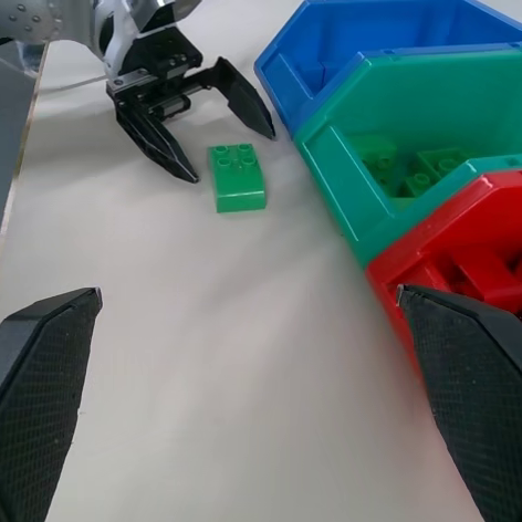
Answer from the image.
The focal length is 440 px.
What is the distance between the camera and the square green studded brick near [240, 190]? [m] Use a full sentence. From the viewpoint of this photo, the square green studded brick near [240, 190] is 0.277 meters away.
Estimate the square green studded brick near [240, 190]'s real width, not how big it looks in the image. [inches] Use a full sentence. The real-world width of the square green studded brick near [240, 190] is close to 1.2 inches.
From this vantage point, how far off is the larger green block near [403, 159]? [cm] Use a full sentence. Looking through the camera, the larger green block near [403, 159] is about 29.8 centimeters away.
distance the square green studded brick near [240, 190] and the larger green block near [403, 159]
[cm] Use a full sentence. Measured in 3D, the distance from the square green studded brick near [240, 190] to the larger green block near [403, 159] is 11.6 centimeters.
